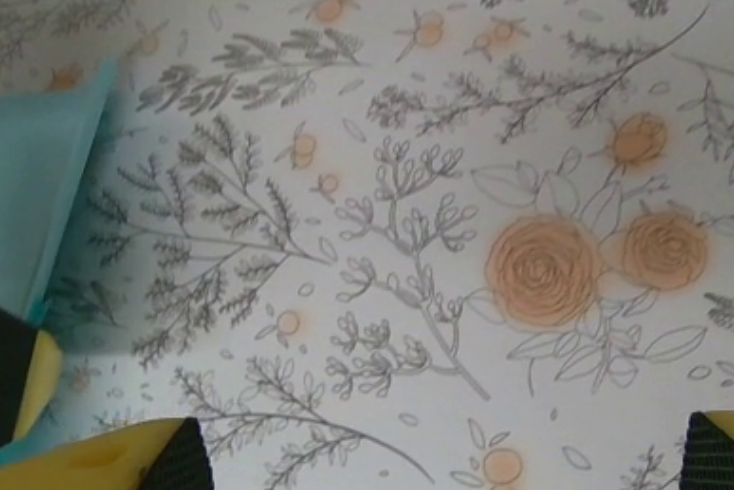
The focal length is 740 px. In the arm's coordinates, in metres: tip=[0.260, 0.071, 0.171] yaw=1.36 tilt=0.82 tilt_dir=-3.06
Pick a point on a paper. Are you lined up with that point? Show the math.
Paper: pixel (35, 196)
Where the gripper would land if lowered straight down: (592, 431)
Gap right in the image ≈ -0.236 m
Gap up in the image ≈ 0.102 m
Image right, in the arm's axes = (cos(yaw), sin(yaw)) = (cos(1.36), sin(1.36)) = (0.209, 0.978)
Image up, in the arm's axes = (-sin(yaw), cos(yaw)) = (-0.978, 0.209)
Move = gap right × image right + gap up × image up = -0.236 × (0.209, 0.978) + 0.102 × (-0.978, 0.209) = (-0.149, -0.209) m
Goal = tip + move = (0.260, 0.071) + (-0.149, -0.209) = (0.111, -0.138) m
Distance to move = √((-0.149)² + (-0.209)²) = 0.257 m
Lined up (within 0.02 m)? 0.257 ≥ 0.02, so no
